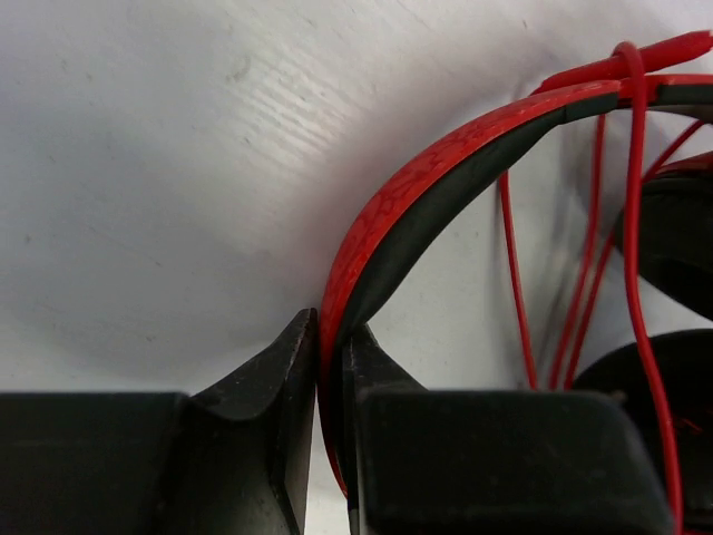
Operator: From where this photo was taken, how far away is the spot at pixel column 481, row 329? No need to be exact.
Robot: 181 mm, roughly.
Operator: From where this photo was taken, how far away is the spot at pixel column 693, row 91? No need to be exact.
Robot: 110 mm, roughly.
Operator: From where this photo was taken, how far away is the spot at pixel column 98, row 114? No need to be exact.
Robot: 112 mm, roughly.
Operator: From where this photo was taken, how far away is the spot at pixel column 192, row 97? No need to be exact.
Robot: 118 mm, roughly.
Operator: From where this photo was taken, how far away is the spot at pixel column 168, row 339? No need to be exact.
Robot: 139 mm, roughly.
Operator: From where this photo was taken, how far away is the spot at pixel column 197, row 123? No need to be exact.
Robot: 120 mm, roughly.
